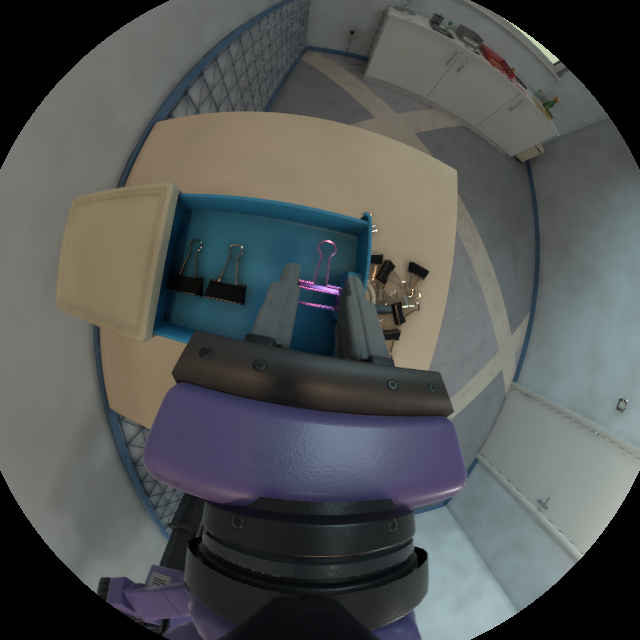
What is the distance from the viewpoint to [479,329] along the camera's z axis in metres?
1.267

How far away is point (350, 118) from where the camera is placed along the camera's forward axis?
0.968m

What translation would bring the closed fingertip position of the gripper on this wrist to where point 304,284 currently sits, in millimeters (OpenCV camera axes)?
(-11, -2, 1)

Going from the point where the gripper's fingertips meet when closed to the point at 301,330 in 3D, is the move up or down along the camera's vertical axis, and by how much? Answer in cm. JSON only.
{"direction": "down", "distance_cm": 3.5}

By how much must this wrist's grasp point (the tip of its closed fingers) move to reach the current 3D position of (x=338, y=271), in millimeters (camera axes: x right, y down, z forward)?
(19, -27, 68)

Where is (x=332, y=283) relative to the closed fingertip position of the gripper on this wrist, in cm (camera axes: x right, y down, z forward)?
(1.3, -1.4, 6.9)

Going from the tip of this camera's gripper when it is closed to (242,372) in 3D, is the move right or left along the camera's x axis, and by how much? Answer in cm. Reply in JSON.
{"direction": "left", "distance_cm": 2.2}

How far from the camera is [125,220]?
136 millimetres

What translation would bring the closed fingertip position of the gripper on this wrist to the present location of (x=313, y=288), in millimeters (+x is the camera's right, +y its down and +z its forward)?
(-5, 1, 1)

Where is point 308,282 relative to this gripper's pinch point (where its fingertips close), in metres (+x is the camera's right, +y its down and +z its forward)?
(-0.008, -0.003, 0.000)

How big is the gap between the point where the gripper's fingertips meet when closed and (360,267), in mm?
68

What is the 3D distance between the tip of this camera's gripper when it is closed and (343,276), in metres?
0.062

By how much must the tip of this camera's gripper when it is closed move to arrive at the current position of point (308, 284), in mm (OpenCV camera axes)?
(-8, -2, 2)

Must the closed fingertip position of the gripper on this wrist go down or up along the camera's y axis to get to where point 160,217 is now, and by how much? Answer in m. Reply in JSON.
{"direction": "up", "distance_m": 0.069}

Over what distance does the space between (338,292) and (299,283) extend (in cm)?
2.9

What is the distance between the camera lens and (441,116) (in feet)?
3.270

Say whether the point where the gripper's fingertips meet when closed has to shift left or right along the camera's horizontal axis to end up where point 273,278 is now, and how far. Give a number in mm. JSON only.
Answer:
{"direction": "left", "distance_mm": 48}

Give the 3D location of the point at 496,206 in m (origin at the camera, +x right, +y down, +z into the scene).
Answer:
(1.457, -0.937, 1.151)
